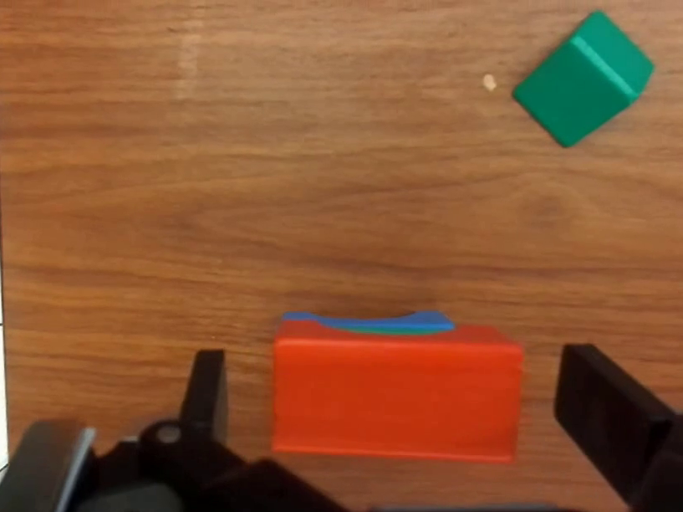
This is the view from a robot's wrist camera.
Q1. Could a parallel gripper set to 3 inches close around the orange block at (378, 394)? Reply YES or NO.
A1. YES.

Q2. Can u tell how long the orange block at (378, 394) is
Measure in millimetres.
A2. 67

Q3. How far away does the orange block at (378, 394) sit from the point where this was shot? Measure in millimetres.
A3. 171

